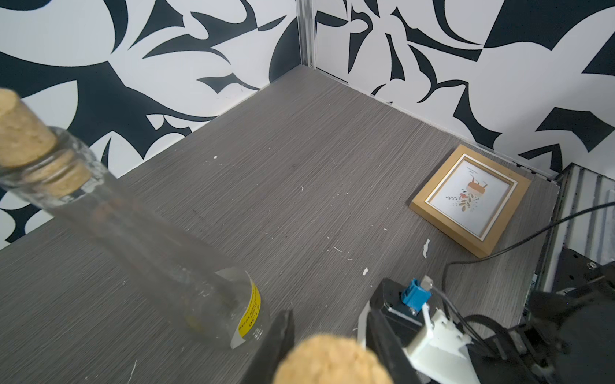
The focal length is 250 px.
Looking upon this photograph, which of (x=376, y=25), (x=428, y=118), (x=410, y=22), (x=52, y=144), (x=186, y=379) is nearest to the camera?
(x=52, y=144)

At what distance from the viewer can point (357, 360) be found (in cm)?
6.6

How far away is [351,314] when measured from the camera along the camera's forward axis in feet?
1.16

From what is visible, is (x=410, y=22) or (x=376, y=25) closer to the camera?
(x=410, y=22)

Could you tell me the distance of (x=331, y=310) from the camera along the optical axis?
1.177ft

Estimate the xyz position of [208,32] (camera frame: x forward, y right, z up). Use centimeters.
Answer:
(55.0, -21.5, 32.8)

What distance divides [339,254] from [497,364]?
253mm

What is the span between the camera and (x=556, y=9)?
366mm

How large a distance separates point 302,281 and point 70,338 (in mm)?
323

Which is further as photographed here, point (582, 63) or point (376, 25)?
point (376, 25)

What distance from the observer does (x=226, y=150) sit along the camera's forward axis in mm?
561

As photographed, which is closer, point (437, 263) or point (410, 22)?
point (437, 263)

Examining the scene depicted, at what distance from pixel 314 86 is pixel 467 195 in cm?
46.2

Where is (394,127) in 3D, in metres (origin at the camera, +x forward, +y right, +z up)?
(0.568, 0.209, 0.145)

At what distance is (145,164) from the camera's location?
1.805 feet

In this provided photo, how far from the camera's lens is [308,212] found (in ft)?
1.49

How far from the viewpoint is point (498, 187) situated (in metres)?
0.44

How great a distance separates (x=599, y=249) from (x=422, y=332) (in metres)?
0.42

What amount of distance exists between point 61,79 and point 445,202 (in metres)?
0.67

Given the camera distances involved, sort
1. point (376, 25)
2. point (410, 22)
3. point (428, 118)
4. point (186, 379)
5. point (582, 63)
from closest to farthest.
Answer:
point (186, 379)
point (582, 63)
point (410, 22)
point (376, 25)
point (428, 118)

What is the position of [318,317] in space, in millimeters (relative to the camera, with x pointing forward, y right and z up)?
(355, 18, -168)

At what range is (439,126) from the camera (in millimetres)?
625

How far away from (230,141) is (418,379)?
57.4 cm
